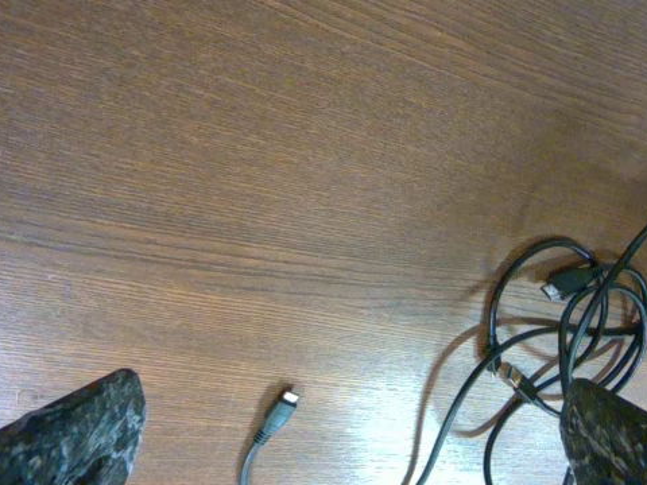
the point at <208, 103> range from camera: 267 millimetres.
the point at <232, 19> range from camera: 259 millimetres.
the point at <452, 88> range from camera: 289 millimetres.
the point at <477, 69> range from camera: 290 millimetres.
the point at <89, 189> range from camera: 267 millimetres.
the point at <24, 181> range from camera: 260 millimetres.
